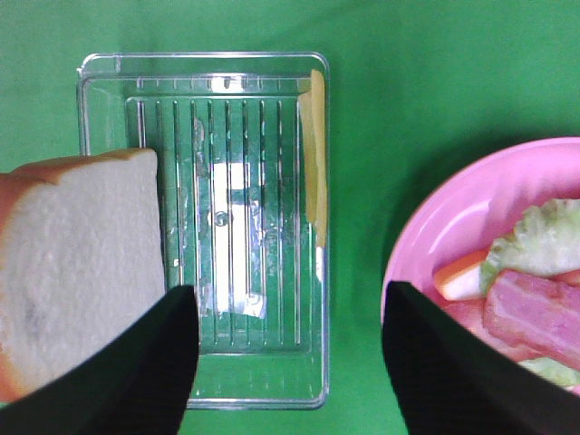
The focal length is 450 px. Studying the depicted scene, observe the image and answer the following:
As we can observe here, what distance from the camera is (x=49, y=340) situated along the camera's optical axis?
0.606ft

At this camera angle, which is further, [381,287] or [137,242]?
[381,287]

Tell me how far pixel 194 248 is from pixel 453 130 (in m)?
0.182

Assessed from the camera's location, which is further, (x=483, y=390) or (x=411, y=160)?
(x=411, y=160)

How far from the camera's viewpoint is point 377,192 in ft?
0.941

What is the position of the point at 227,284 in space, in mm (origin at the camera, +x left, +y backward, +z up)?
(40, -295, -57)

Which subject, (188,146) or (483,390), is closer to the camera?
(483,390)

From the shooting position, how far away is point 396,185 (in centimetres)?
28.6

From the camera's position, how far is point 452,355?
0.081 m

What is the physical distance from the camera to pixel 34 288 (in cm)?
17.6

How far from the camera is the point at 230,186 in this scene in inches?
11.35

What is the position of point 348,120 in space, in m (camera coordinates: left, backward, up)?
(-0.038, -0.282, 0.049)

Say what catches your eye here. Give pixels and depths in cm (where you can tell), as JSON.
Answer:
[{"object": "plate", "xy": [427, 236], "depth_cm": 27.9}, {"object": "bread", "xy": [72, 264], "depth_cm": 19.7}, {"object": "cheese", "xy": [314, 163]}]

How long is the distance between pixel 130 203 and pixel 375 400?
0.206 m

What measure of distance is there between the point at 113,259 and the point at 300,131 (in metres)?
0.133

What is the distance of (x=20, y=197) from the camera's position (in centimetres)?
16.9

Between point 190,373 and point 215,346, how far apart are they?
0.199 metres

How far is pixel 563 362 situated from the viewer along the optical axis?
26.5cm
